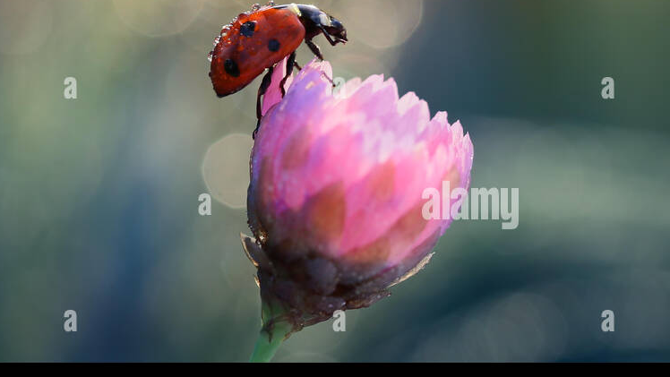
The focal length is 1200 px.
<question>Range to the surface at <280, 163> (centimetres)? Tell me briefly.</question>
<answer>The surface at <280, 163> sits 5.5 cm from the camera.</answer>
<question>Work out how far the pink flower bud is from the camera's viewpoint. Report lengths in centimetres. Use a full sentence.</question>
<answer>The scene depth at the pink flower bud is 5.3 cm.</answer>
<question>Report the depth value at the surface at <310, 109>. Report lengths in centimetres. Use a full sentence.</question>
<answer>From the viewpoint of this photo, the surface at <310, 109> is 5.5 cm away.</answer>
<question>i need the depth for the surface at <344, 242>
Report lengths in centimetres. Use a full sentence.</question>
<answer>From where the picture was taken, the surface at <344, 242> is about 5.4 cm away.</answer>
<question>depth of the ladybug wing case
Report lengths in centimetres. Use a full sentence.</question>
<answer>In camera coordinates, the ladybug wing case has a depth of 6.5 cm.</answer>
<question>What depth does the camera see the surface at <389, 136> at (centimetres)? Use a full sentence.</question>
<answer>The surface at <389, 136> lies at roughly 5.3 cm from the camera.</answer>
